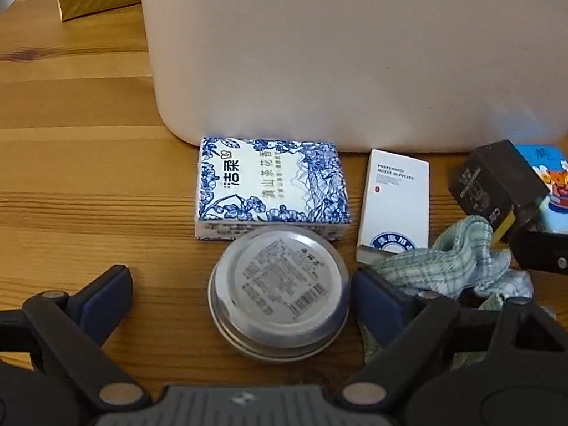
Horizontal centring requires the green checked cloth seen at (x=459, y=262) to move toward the left.
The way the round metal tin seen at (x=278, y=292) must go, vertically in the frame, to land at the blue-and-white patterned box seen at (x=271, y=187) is up.
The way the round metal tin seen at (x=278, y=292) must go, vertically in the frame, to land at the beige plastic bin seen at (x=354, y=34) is up.
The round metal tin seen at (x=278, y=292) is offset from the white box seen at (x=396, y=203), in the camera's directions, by 56 millimeters to the left, 28 millimeters down and 37 millimeters back.
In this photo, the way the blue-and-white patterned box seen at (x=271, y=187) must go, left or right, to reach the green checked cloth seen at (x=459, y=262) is right.
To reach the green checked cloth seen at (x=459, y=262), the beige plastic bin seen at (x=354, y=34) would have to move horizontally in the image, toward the right.
